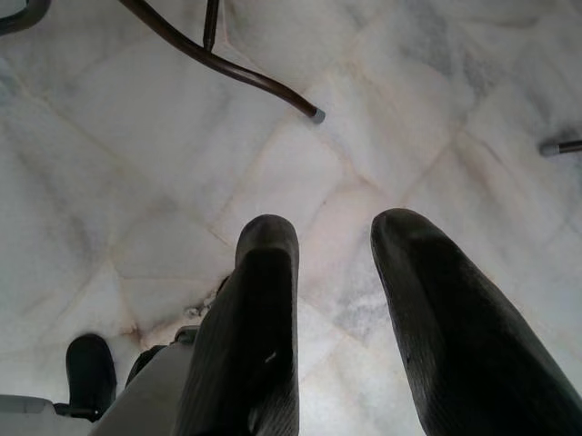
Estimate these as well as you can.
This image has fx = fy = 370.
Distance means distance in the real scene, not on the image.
I'm wondering how far the spot at (465, 141) is from the spot at (446, 151). A rough figure will do. Answer: 0.05 meters
Compute the depth of the spot at (35, 64) in camera coordinates. A rough figure will do. Answer: 0.65 meters
Depth reading at the spot at (156, 277)? A rough figure will do. Answer: 0.64 meters
What is the depth value of the spot at (446, 151)? A rough figure will do. Answer: 0.71 meters
Is the gap between the camera and the spot at (264, 96) smaller than 1.3 meters? Answer: Yes
